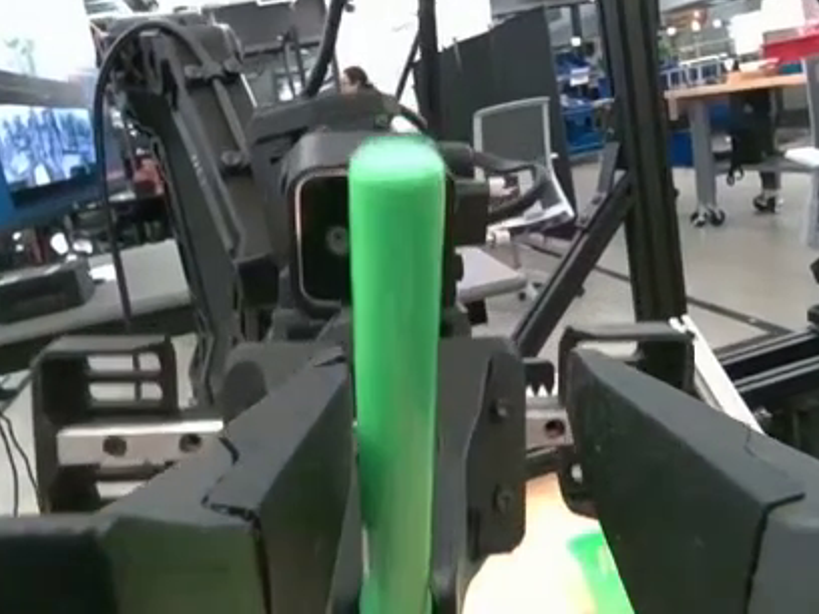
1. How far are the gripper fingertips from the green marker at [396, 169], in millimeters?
Distance is 45 mm.
